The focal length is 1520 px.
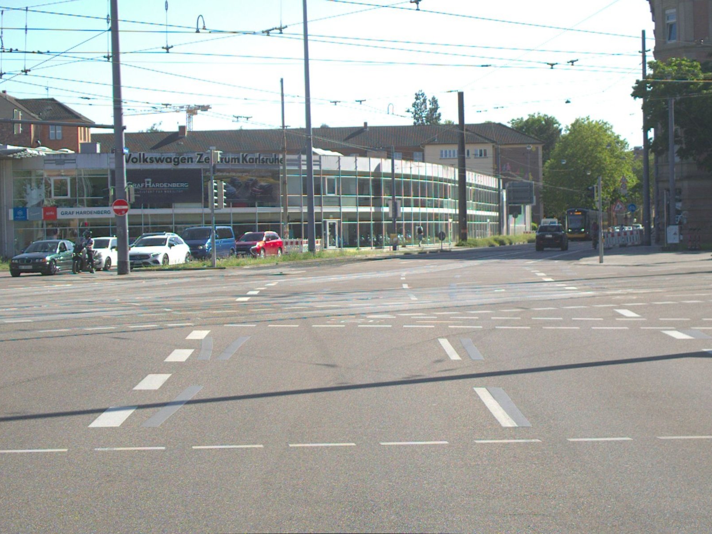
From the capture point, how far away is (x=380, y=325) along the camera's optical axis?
2332cm

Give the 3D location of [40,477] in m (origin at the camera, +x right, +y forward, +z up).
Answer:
(-2.03, 9.78, -1.35)

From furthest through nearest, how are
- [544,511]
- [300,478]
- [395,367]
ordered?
[395,367], [300,478], [544,511]

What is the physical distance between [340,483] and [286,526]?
1562 millimetres

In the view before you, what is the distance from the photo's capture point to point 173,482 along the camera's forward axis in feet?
31.2

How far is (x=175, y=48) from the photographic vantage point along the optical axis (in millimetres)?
33489

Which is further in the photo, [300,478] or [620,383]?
[620,383]

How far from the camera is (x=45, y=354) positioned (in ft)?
61.3

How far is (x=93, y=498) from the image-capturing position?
8.99 metres

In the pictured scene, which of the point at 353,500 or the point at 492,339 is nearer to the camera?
the point at 353,500

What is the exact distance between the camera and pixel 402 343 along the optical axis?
20.3m

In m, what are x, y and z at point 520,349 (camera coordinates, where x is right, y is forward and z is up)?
(2.12, 19.67, -1.05)

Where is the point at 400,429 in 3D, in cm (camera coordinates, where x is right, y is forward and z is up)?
(36, 1237, -131)

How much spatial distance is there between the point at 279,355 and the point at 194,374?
7.34 feet

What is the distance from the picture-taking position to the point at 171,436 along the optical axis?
11.8 metres

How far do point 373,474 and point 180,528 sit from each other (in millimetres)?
2217

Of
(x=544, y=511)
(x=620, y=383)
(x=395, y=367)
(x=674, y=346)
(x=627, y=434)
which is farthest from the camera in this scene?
(x=674, y=346)

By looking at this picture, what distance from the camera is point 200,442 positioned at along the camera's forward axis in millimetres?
11535

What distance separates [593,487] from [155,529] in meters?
2.94

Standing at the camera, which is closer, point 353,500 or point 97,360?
point 353,500

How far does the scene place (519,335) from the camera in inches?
857

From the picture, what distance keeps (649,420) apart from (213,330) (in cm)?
1046

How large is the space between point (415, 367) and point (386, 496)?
27.2ft
